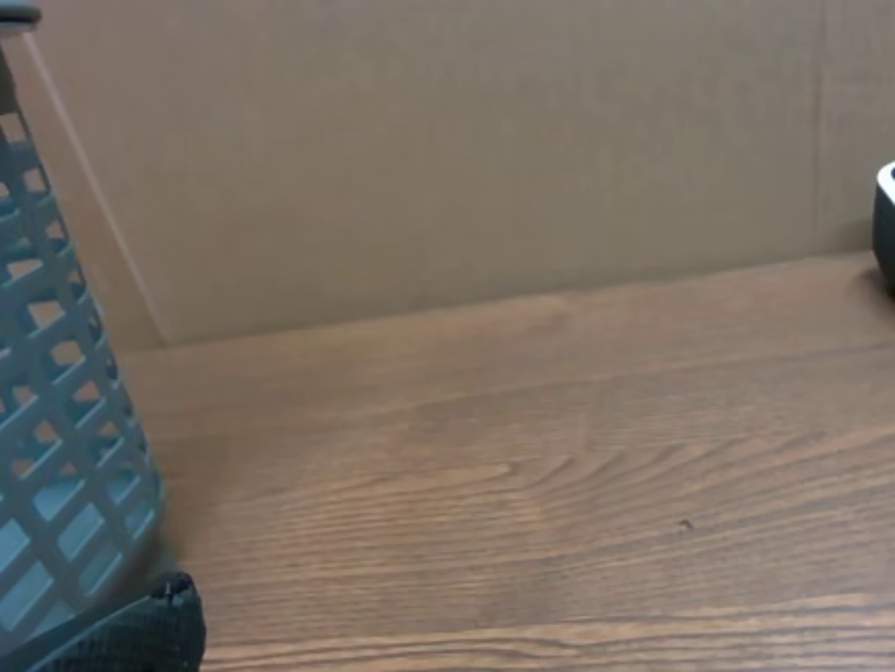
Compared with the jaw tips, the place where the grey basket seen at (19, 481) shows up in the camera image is higher.
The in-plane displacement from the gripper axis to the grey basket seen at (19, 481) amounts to 217 millimetres to the left and 89 millimetres down.
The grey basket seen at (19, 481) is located 281 millimetres from the end effector's fingertips.
